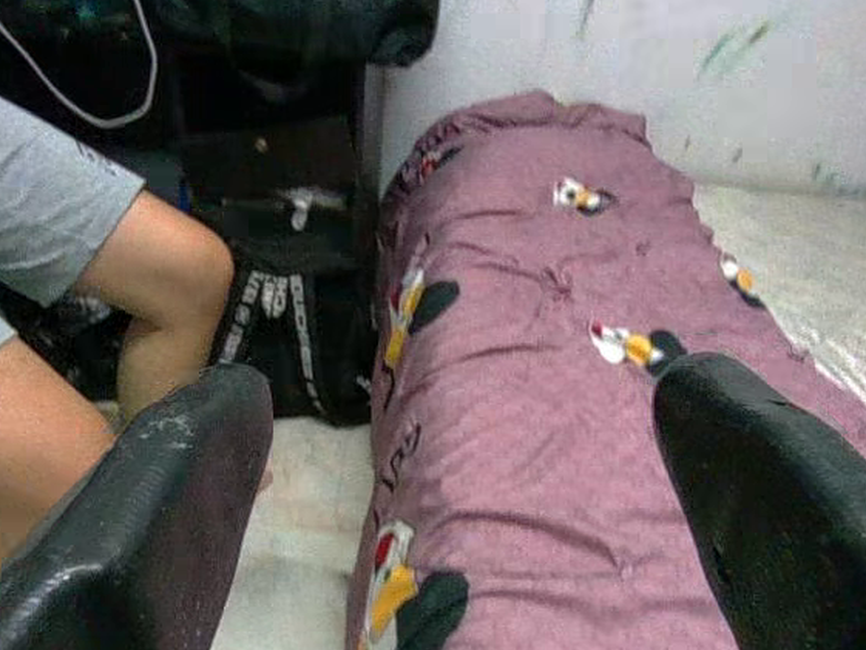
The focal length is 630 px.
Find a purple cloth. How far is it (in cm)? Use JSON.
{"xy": [530, 484], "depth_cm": 56.0}
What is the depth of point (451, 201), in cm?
103.4
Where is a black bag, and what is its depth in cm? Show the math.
Position in the image: (295, 321)
Opposite edges: (281, 198), (299, 415)
Size in pixels = sqrt((299 - 281)^2 + (415 - 198)^2) = 218 px
Actual size ≈ 39.1 cm
Depth = focal length * actual size / size in pixels = 630 * 39.1 / 218 = 113.0 cm
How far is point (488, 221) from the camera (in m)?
0.981
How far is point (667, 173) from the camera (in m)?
1.180
